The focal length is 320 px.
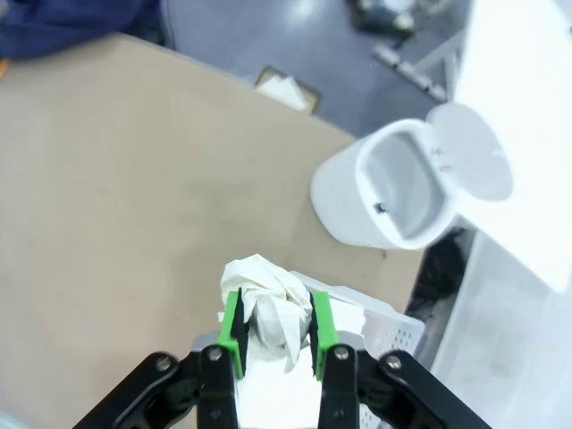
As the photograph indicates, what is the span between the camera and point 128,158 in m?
0.371

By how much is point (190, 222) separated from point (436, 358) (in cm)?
155.9

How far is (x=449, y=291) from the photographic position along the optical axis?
4.817 feet

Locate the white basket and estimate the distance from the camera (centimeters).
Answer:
(393, 335), 43.5 centimeters

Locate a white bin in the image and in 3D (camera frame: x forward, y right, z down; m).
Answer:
[393, 191], at (0.435, 0.149, -0.042)

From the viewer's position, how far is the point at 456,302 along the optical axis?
4.920ft

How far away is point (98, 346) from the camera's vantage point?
1.158ft

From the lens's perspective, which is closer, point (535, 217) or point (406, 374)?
point (406, 374)

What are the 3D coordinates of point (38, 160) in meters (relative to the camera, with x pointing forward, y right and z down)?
(0.335, -0.328, -0.082)

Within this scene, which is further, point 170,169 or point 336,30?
point 336,30

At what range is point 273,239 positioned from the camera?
16.56 inches

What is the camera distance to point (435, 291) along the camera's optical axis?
1.443m

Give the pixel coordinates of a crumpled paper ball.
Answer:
(269, 308)

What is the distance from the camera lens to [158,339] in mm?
376

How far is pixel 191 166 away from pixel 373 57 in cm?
146.2

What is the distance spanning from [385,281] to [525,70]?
706 millimetres

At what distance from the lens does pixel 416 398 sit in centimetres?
7.9

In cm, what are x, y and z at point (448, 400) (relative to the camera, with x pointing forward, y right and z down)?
(7.5, 4.6, 5.1)

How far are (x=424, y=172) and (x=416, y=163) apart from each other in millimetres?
16

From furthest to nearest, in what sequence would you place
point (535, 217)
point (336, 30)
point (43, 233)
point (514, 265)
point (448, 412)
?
point (336, 30)
point (514, 265)
point (535, 217)
point (43, 233)
point (448, 412)
